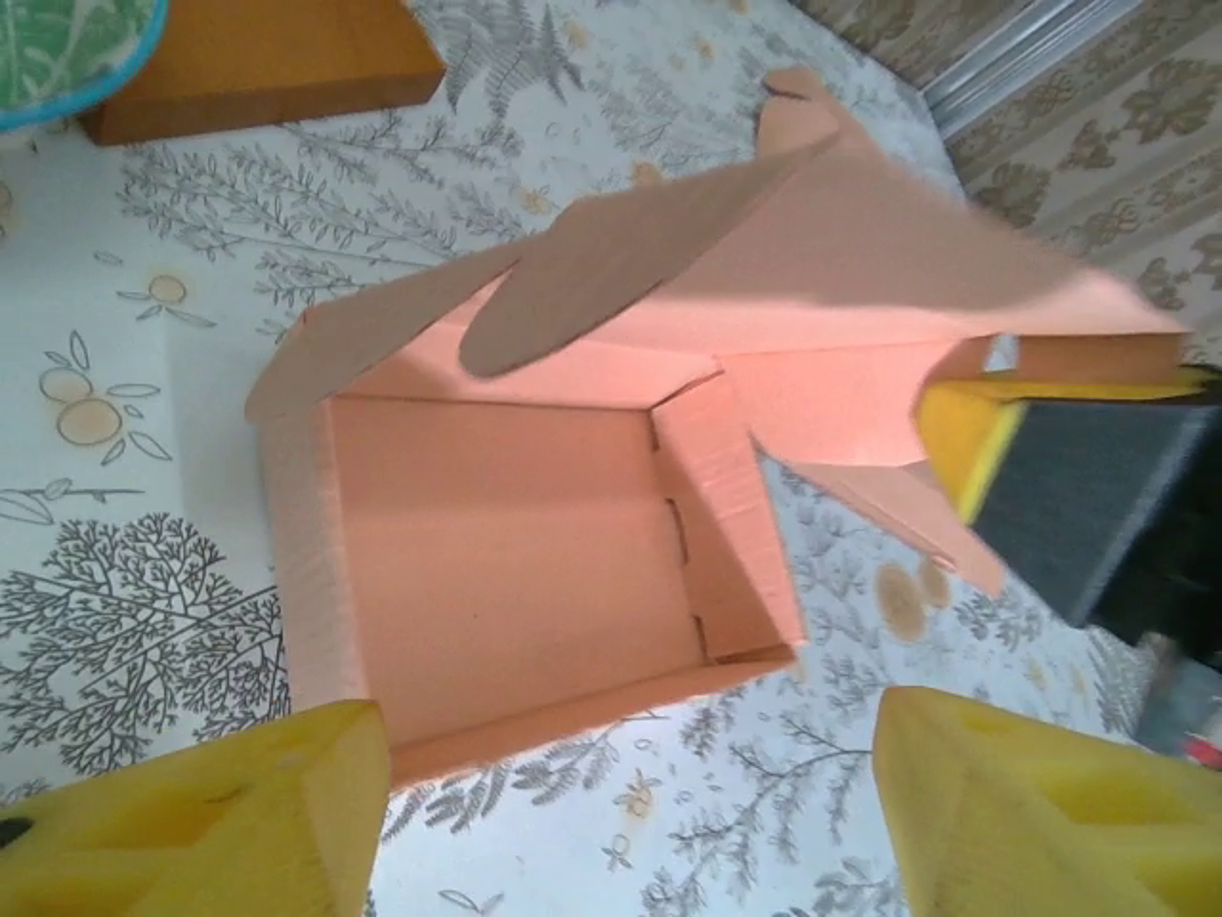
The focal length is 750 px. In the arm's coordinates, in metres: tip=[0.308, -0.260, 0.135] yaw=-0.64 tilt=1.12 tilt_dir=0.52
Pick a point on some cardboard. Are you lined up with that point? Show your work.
Cardboard: pixel (527, 545)
Going straight down, the gripper lands at: (309, 801)
Error right in the image ≈ 0.050 m
Error up in the image ≈ 0.075 m
Image right, in the arm's axes = (cos(yaw), sin(yaw)) = (cos(-0.64), sin(-0.64)) = (0.802, -0.597)
Image up, in the arm's axes = (-sin(yaw), cos(yaw)) = (0.597, 0.802)
Move = error right * image right + error up * image up = 0.050 * (0.802, -0.597) + 0.075 * (0.597, 0.802) = (0.085, 0.030) m
Target = tip + move = (0.308, -0.260) + (0.085, 0.030) = (0.393, -0.230) m
Length of the move = sqrt(0.085^2 + 0.030^2) = 0.090 m
Lined up (within 0.02 m)? 0.090 >= 0.02, so no
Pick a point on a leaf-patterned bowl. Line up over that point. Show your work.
Leaf-patterned bowl: pixel (69, 52)
Going straight down, the gripper lands at: (309, 801)
Error right in the image ≈ -0.097 m
Error up in the image ≈ 0.150 m
Image right, in the arm's axes = (cos(yaw), sin(yaw)) = (cos(-0.64), sin(-0.64)) = (0.802, -0.597)
Image up, in the arm's axes = (-sin(yaw), cos(yaw)) = (0.597, 0.802)
Move = error right * image right + error up * image up = -0.097 * (0.802, -0.597) + 0.150 * (0.597, 0.802) = (0.012, 0.178) m
Target = tip + move = (0.308, -0.260) + (0.012, 0.178) = (0.320, -0.082) m
Length of the move = sqrt(0.012^2 + 0.178^2) = 0.178 m
Lined up to begin with (within 0.02 m)? 0.178 >= 0.02, so no
